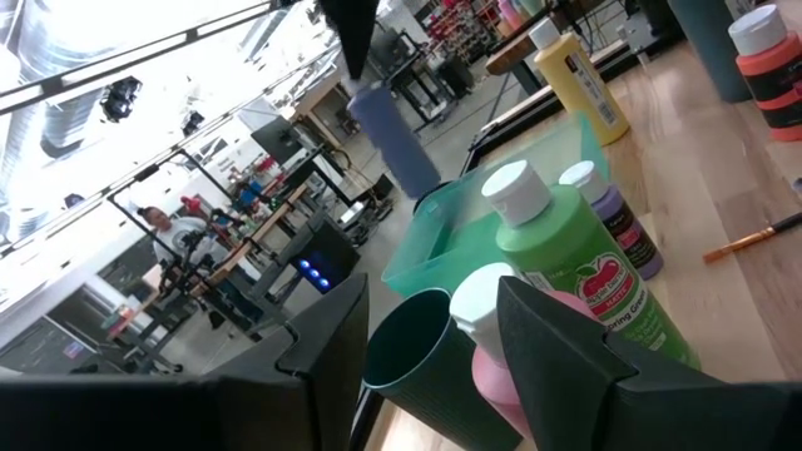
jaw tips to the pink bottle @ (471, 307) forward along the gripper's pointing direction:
18 millimeters.
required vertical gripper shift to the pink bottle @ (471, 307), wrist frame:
13 millimeters down.
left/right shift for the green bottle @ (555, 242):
59 millimeters right.
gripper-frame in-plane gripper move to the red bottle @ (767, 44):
242 millimeters right, then 81 millimeters up.
